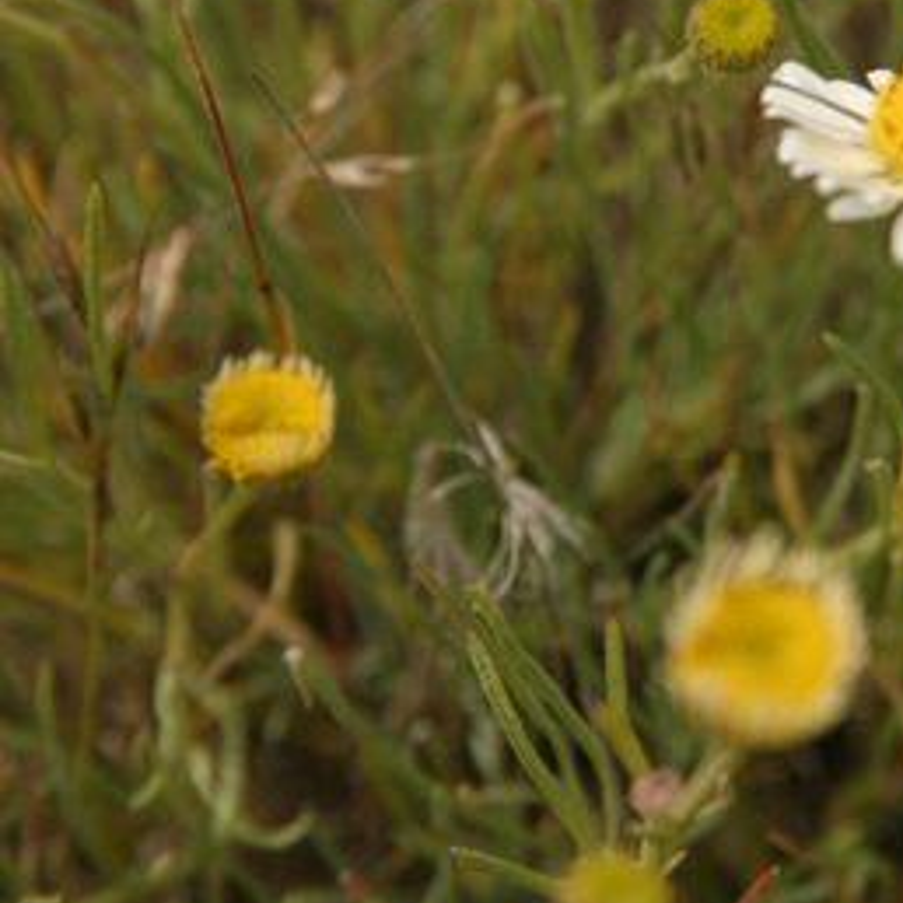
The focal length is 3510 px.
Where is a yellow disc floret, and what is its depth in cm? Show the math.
Position in the image: (764, 645)
Endpoints: (726, 740), (806, 554)
Size in the image = √((806 − 726)² + (740 − 554)²) = 202 px
Actual size ≈ 1.2 cm
Distance from the camera = focal length × actual size / size in the image = 3510 × 1.2 / 202 = 20.9 cm
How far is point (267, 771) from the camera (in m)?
0.309
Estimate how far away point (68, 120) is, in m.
0.328
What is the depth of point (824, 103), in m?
0.240
